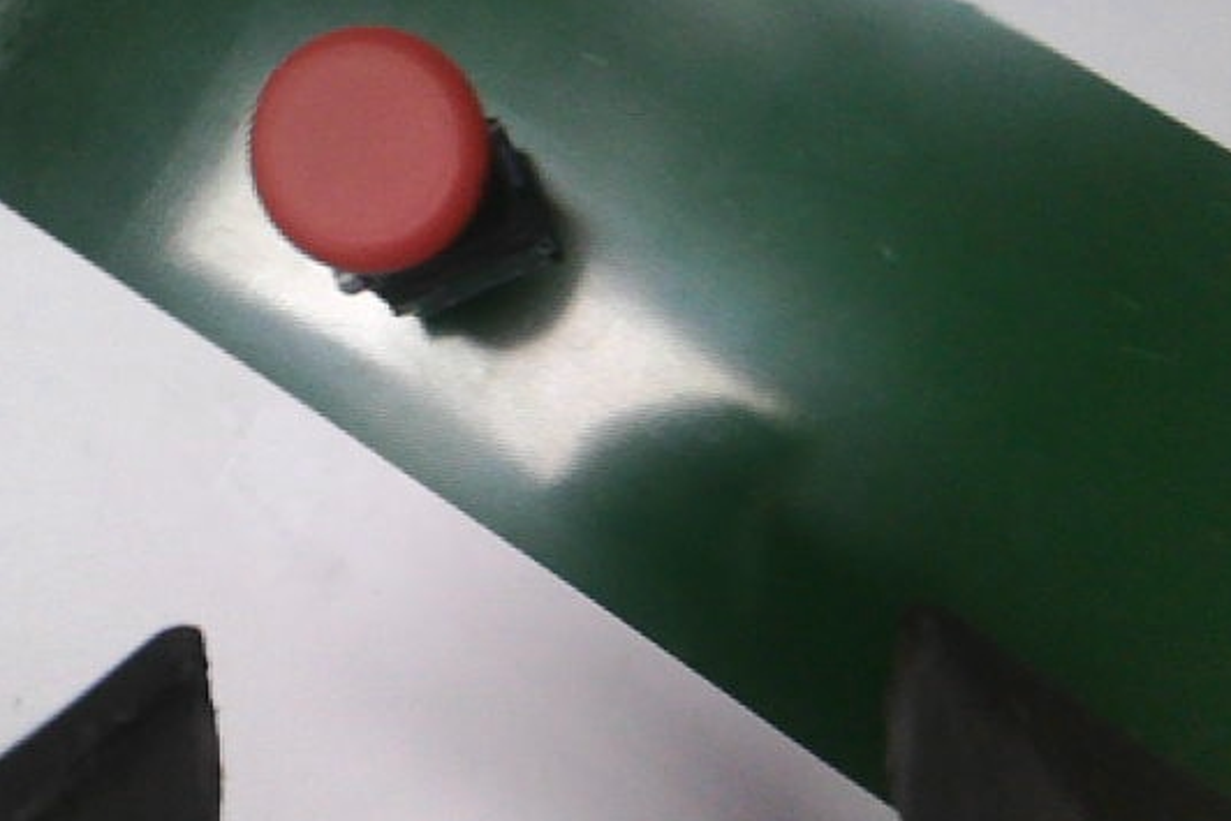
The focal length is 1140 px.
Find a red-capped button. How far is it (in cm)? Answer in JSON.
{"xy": [371, 153], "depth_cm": 14.3}
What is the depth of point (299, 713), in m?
0.32
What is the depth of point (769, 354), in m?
0.24
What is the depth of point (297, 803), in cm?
31.9
